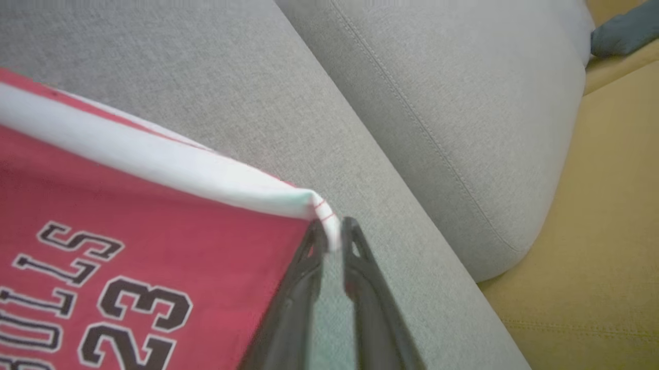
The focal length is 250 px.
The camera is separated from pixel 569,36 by 0.958 metres.
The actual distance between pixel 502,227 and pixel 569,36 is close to 1.169 metres.
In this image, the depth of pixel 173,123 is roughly 0.146 metres.
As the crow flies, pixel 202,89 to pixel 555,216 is 0.609 metres.
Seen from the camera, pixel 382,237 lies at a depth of 0.199 metres.
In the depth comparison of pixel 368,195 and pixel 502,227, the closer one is pixel 368,195.
